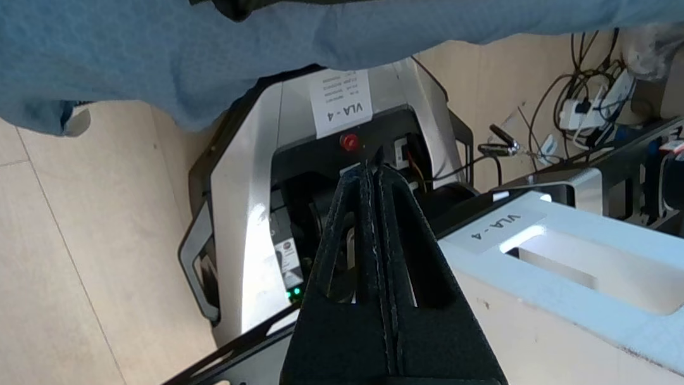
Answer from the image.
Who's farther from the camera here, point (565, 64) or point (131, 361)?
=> point (565, 64)
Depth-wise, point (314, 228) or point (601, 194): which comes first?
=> point (601, 194)
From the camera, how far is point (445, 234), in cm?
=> 43.3
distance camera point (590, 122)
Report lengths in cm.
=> 134.2
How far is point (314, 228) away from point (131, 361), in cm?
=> 51.4
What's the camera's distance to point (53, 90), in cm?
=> 22.0
